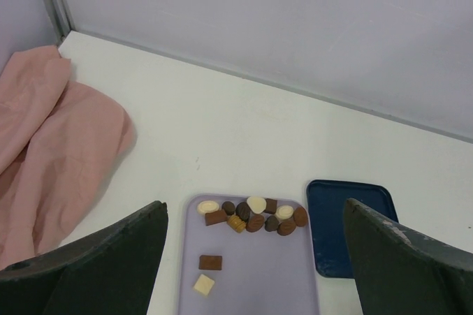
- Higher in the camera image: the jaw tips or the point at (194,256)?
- the jaw tips
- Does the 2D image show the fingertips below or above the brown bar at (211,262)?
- above
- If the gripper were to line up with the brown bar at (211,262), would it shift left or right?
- left
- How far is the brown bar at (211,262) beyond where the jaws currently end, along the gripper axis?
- roughly 10 centimetres
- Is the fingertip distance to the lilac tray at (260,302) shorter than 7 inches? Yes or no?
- no
